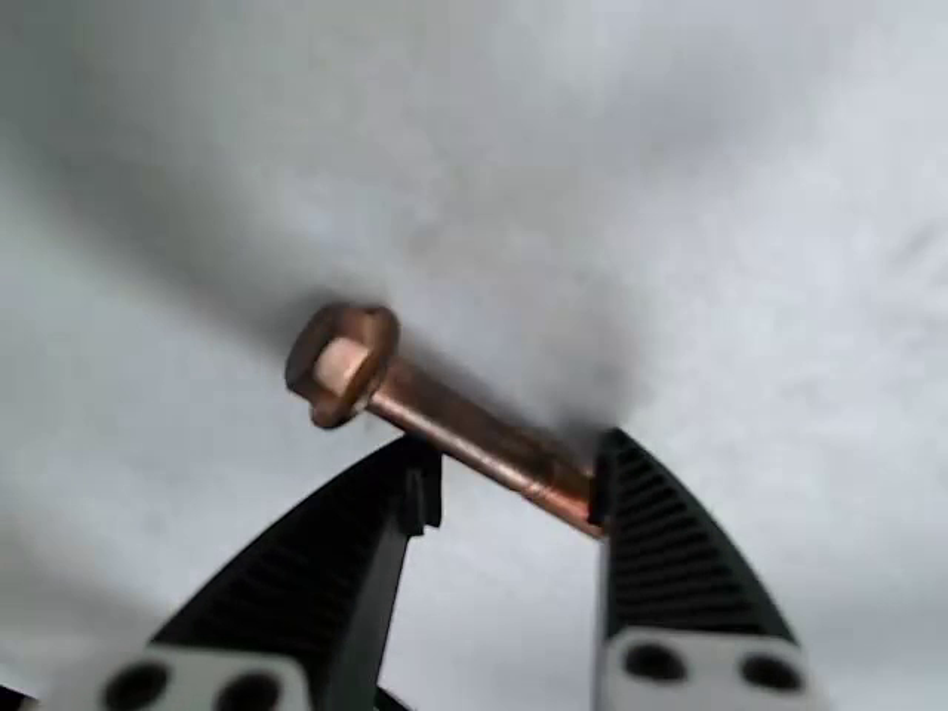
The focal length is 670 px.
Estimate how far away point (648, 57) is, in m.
0.079
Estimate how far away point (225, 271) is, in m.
0.109
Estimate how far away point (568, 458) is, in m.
0.134
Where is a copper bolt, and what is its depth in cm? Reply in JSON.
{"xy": [344, 366], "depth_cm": 10.8}
